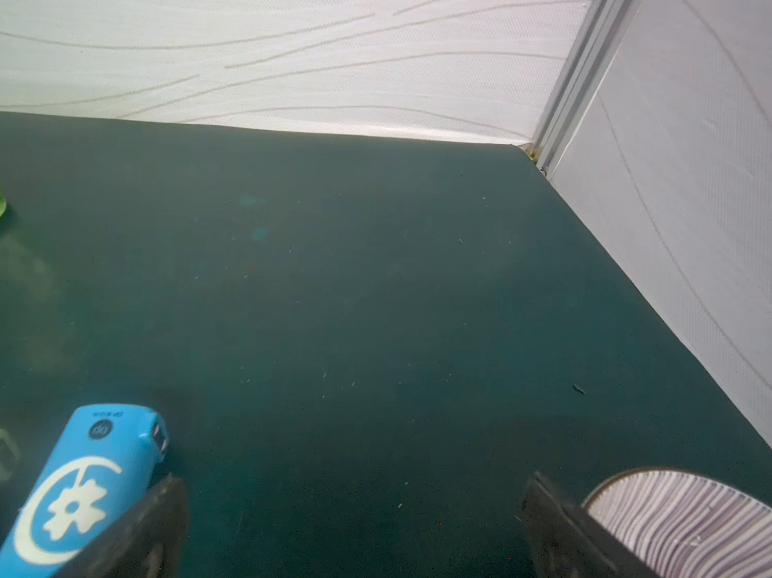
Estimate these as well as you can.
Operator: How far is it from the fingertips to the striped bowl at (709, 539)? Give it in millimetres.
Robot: 134
